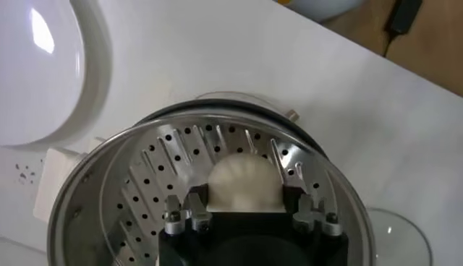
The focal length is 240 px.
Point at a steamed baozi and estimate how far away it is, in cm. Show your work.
Position in the image: (245, 181)
Endpoints: (207, 182), (281, 182)
Size in pixels = 281 - 207 = 74 px
Actual size: about 7.3 cm
Depth = focal length * actual size / size in pixels = 240 * 7.3 / 74 = 23.7 cm
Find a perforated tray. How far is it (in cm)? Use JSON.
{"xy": [148, 174], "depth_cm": 27.3}
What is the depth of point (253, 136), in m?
0.256
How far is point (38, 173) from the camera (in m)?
0.439
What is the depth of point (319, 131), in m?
0.398
